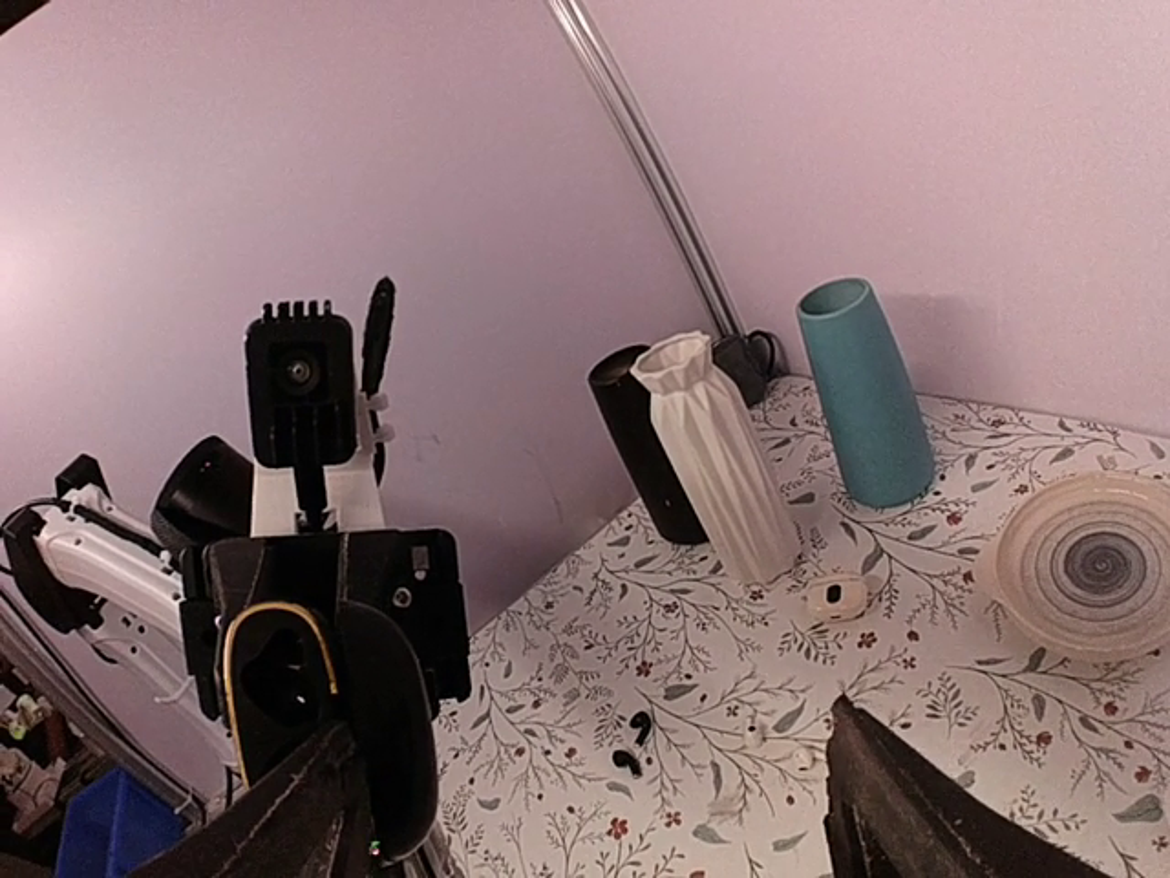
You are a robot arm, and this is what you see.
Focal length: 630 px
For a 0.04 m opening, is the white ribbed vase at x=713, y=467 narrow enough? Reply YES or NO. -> NO.
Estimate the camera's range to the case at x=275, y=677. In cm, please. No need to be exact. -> About 11 cm.
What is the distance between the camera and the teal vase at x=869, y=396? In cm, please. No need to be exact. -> About 50 cm.
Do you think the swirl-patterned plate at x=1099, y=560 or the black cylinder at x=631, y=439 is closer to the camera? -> The swirl-patterned plate.
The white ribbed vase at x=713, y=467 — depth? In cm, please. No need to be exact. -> About 51 cm.
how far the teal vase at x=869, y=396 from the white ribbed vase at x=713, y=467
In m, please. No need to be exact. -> About 0.15 m.
